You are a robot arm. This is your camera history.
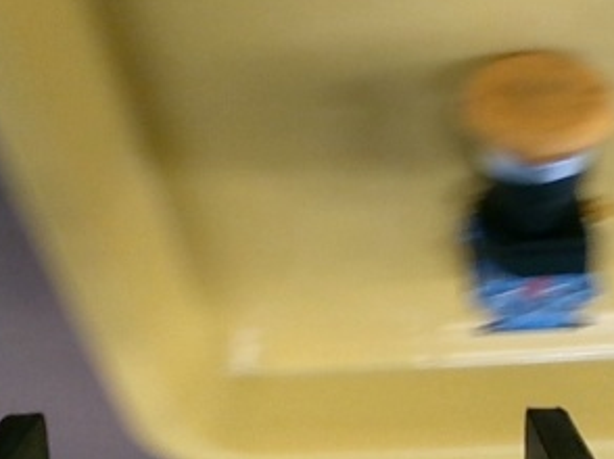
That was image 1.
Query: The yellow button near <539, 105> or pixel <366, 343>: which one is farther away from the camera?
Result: Probably pixel <366, 343>.
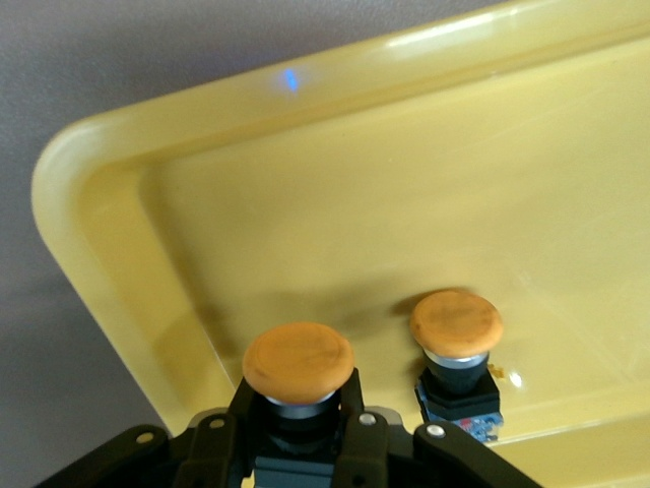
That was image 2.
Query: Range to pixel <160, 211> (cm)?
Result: That's 16.1 cm.
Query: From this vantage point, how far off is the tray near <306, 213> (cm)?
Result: The tray near <306, 213> sits about 16.5 cm away.
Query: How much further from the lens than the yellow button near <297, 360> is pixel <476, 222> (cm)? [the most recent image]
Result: Pixel <476, 222> sits 3.9 cm further back.
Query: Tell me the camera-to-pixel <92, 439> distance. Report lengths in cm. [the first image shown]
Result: 34.9 cm from the camera.
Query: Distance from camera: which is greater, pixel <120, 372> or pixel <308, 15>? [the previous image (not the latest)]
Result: It would be pixel <120, 372>.
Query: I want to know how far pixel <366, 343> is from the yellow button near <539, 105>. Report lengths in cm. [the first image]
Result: Estimated: 12.4 cm.
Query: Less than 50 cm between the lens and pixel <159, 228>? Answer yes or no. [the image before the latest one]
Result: Yes.
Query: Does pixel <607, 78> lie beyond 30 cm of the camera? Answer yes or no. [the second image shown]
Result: No.
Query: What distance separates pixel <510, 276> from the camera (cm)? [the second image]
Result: About 18.6 cm from the camera.
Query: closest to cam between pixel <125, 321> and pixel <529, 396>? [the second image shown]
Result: Pixel <125, 321> is the nearer one.
